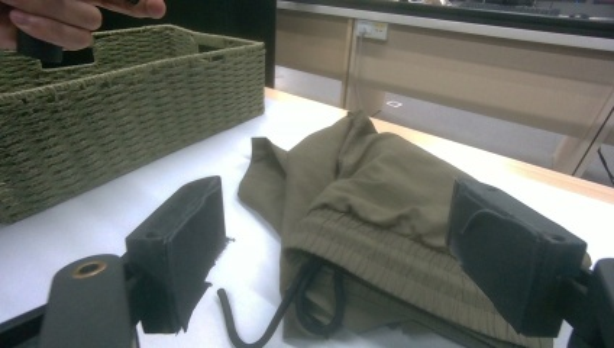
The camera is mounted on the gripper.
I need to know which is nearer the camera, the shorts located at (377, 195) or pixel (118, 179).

the shorts located at (377, 195)

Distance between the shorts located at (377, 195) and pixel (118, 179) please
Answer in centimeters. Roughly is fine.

30 cm

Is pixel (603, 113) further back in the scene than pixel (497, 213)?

yes

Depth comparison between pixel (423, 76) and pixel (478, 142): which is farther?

pixel (478, 142)

